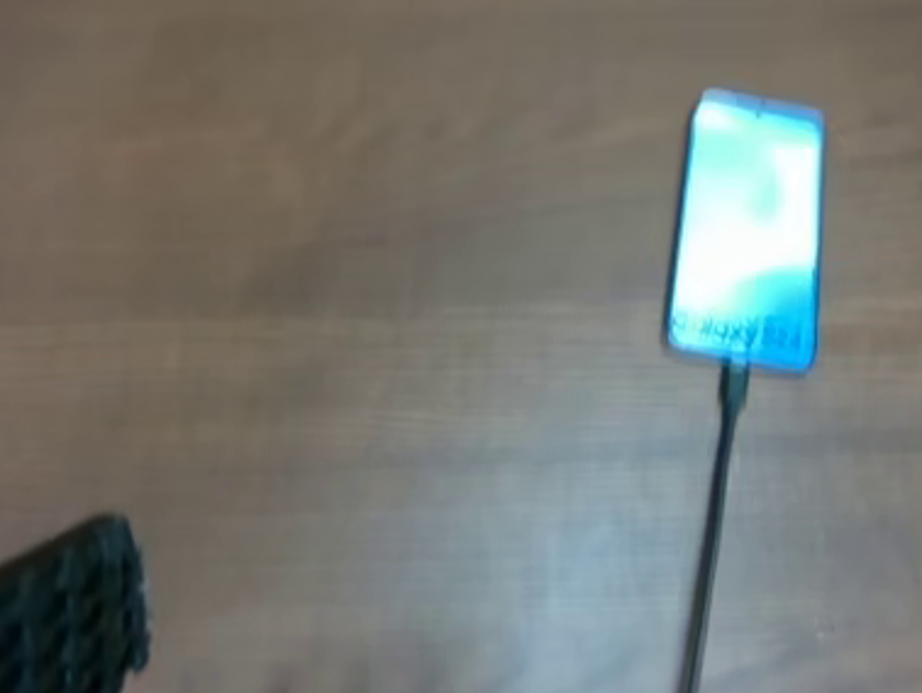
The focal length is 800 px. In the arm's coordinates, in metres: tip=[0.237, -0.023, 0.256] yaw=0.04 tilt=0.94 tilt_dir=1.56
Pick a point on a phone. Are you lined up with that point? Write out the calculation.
Phone: pixel (742, 315)
Where the gripper would land if it went straight down: (472, 649)
Error right in the picture ≈ 0.129 m
Error up in the picture ≈ 0.155 m
Picture right, in the arm's axes = (cos(yaw), sin(yaw)) = (cos(0.04), sin(0.04)) = (0.999, 0.040)
Picture up, in the arm's axes = (-sin(yaw), cos(yaw)) = (-0.040, 0.999)
Move = error right × picture right + error up × picture up = 0.129 × (0.999, 0.040) + 0.155 × (-0.040, 0.999) = (0.123, 0.160) m
New position = tip + move = (0.237, -0.023) + (0.123, 0.160) = (0.360, 0.137) m
Distance to move = √(0.123² + 0.160²) = 0.202 m
Lined up (within 0.02 m)? 0.202 ≥ 0.02, so no
